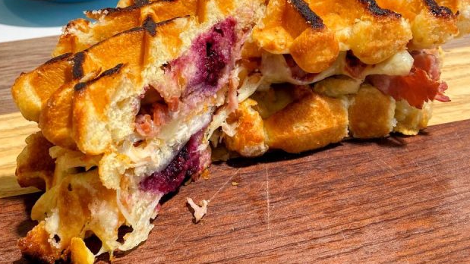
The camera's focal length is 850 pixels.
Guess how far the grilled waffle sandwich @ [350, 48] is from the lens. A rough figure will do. 41 centimeters
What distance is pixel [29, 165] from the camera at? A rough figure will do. 40 centimeters
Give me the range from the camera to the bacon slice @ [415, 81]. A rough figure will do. 42 centimeters
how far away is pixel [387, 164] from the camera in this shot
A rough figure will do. 42 centimeters
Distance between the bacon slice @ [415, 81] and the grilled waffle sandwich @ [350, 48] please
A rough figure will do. 4 centimeters
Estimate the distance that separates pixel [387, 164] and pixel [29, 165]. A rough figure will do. 17 centimeters
